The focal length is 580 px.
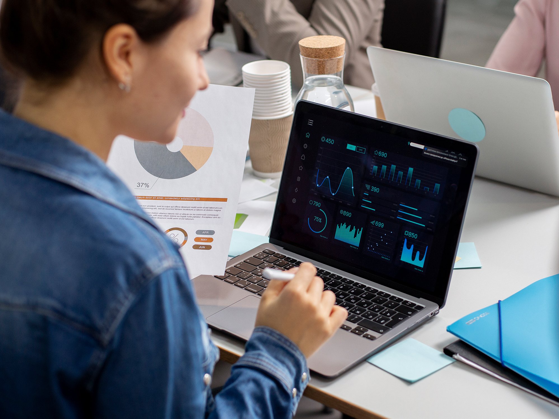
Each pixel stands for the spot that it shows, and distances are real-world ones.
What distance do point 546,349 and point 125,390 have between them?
0.54 m

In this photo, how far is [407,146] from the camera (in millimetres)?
904

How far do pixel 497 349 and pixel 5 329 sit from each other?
0.59 metres

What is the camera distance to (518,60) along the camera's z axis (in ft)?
5.95

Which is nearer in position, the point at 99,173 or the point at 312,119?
the point at 99,173

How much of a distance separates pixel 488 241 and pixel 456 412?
0.46 meters

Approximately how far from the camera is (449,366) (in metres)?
0.77

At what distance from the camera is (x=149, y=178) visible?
1.03 metres

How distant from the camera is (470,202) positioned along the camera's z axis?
3.95 feet

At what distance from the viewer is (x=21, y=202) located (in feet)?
1.63

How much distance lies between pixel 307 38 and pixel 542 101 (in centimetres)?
53

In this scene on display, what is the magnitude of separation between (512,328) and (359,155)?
0.35 metres

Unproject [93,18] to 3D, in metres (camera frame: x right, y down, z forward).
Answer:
(-0.16, -0.17, 0.51)

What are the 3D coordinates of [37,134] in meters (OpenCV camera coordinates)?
(-0.22, -0.07, 0.53)

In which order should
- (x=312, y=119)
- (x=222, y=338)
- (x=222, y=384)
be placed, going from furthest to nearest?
(x=222, y=384), (x=312, y=119), (x=222, y=338)

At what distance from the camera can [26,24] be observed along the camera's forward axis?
0.52 meters

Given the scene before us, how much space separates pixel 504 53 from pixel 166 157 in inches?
50.0

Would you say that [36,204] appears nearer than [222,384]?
Yes

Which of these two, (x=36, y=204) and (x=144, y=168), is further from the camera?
(x=144, y=168)

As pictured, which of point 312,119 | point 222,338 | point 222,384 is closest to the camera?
point 222,338

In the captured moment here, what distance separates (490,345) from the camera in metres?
0.77

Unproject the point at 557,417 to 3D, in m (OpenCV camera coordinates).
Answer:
(0.33, 0.25, 0.68)

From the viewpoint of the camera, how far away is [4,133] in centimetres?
54
